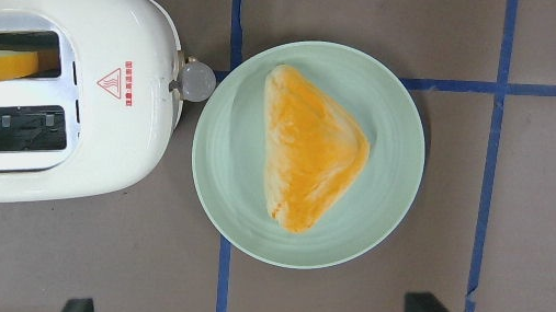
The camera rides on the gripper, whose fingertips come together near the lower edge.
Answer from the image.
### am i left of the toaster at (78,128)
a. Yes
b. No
b. No

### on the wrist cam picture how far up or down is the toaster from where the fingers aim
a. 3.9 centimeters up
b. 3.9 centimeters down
a. 3.9 centimeters up

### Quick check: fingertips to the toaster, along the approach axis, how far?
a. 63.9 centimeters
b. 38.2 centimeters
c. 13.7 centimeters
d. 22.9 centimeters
c. 13.7 centimeters

